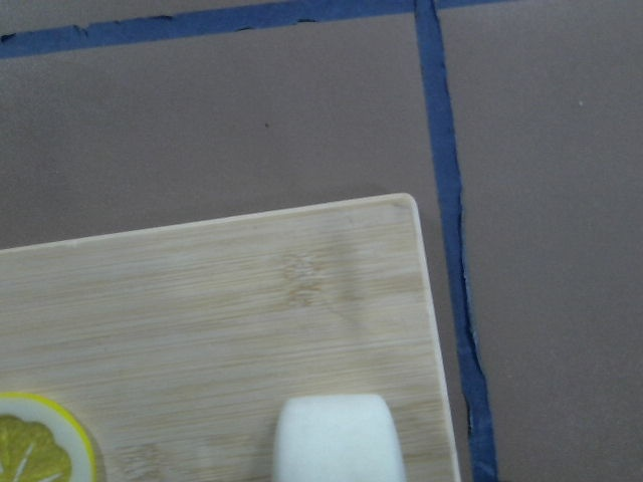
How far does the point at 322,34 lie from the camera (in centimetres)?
18.3

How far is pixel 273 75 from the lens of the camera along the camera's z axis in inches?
7.17

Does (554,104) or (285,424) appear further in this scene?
(554,104)

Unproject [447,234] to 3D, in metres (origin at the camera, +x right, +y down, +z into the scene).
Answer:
(0.048, -0.003, 0.179)

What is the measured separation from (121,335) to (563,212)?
0.170 m

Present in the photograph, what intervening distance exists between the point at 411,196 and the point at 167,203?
0.094 meters

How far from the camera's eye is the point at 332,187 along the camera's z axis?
18.0 centimetres

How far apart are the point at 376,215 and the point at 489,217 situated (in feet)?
0.157

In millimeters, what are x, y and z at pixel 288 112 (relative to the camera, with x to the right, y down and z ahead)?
(-13, -51, 181)

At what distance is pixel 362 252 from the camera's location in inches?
6.47

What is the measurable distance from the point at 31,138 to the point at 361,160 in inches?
5.05

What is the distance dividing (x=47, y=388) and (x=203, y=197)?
8.6cm

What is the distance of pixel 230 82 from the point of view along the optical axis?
0.597 ft

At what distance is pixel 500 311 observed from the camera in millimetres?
178

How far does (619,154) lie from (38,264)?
0.220 metres

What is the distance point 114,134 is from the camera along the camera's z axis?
181 mm

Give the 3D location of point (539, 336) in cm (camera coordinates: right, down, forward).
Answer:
(8.3, 3.6, 17.8)

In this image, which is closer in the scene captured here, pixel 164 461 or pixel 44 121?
pixel 164 461

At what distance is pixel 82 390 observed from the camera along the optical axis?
0.528ft

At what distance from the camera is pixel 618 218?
0.590 ft
